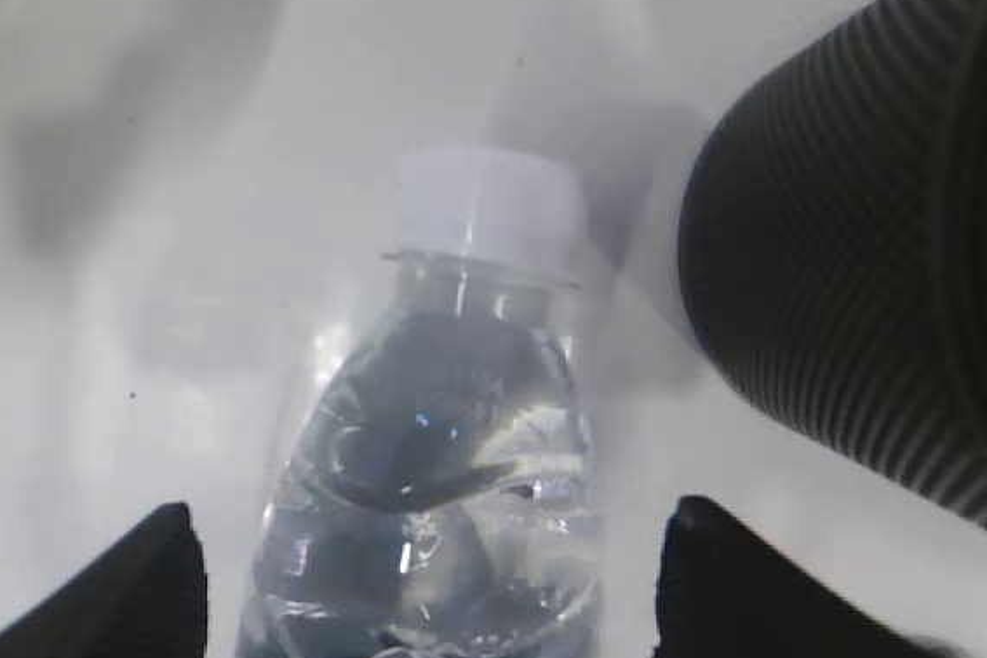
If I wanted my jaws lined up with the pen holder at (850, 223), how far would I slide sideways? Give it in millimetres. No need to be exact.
right 45
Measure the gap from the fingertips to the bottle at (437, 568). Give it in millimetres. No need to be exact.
7
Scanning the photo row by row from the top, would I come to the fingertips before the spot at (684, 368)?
no
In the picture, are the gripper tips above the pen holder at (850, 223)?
no
